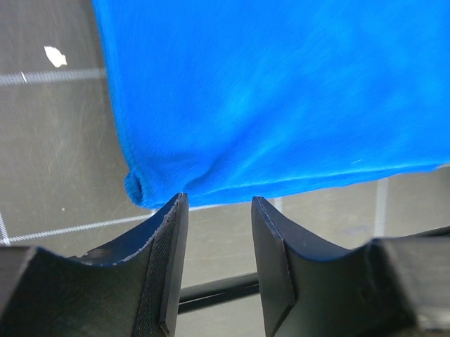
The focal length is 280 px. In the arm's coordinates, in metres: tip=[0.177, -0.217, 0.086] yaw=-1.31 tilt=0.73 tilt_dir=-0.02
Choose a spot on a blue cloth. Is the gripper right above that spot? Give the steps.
Blue cloth: pixel (242, 98)
Spot straight below the gripper: (203, 183)
Offset right in the picture ≈ 0.029 m
Offset up in the picture ≈ 0.059 m
Picture right, in the arm's axes = (cos(yaw), sin(yaw)) = (cos(-1.31), sin(-1.31)) = (0.258, -0.966)
Picture up, in the arm's axes = (-sin(yaw), cos(yaw)) = (0.966, 0.258)
Move = offset right × picture right + offset up × picture up = 0.029 × (0.258, -0.966) + 0.059 × (0.966, 0.258) = (0.064, -0.013) m
Goal = tip + move = (0.177, -0.217) + (0.064, -0.013) = (0.241, -0.230) m
Distance to move = √(0.064² + (-0.013)²) = 0.065 m
Lined up (within 0.02 m)? 0.065 ≥ 0.02, so no
